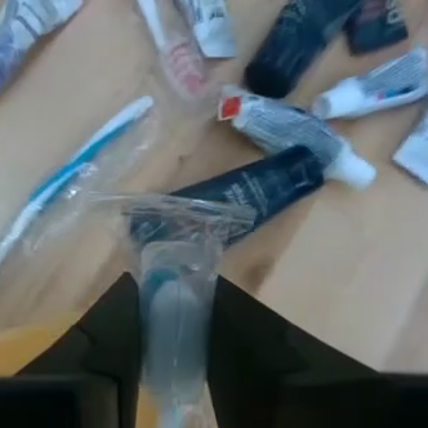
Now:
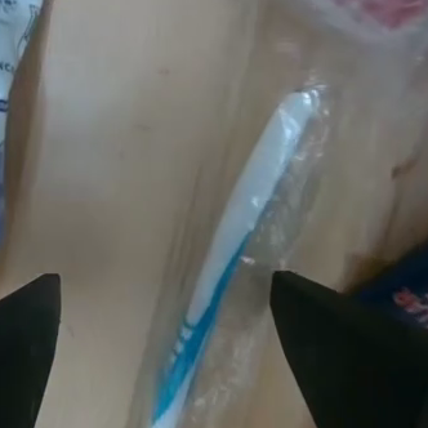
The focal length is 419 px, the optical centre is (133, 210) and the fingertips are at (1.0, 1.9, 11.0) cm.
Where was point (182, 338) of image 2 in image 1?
[56, 172]
